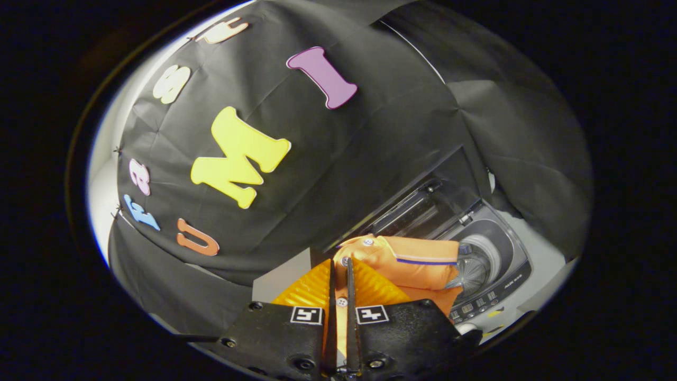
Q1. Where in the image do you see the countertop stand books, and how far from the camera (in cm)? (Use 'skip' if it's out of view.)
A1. skip

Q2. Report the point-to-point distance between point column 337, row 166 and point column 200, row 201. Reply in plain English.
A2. Point column 200, row 201 lies at a distance from point column 337, row 166 of about 62.1 cm.

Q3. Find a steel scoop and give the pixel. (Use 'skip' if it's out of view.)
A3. skip

